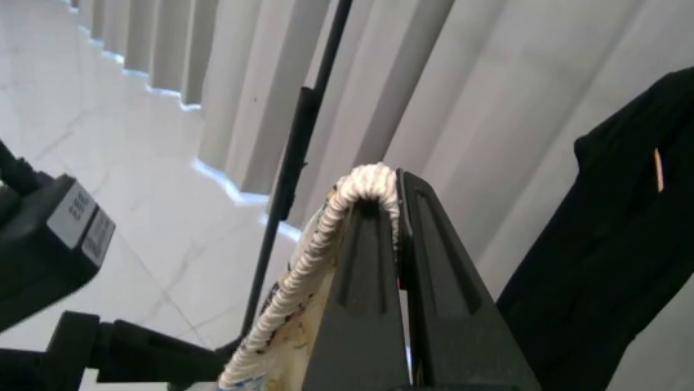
depth order point (267,1) vs point (253,124) - farther: Point (253,124)
less depth (point (217,213) vs point (155,133)): Point (217,213)
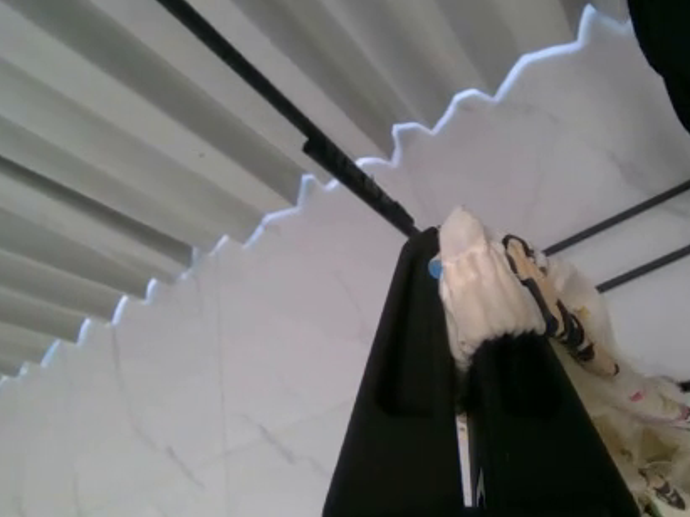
depth order point (198,457) vs point (583,180) - farther: Point (198,457)
less depth (point (2,47) vs point (7,393)): Point (2,47)
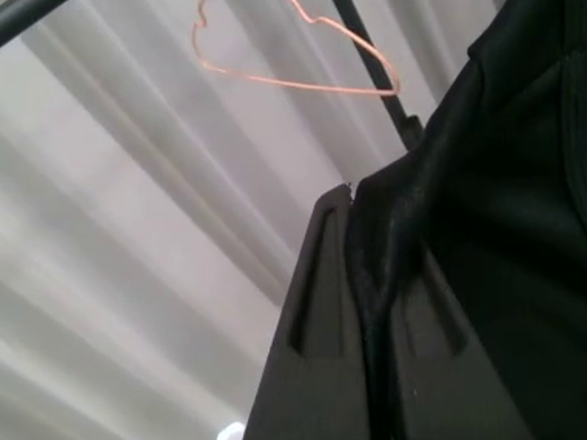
less depth (point (83,62) vs point (134,240)): Point (83,62)
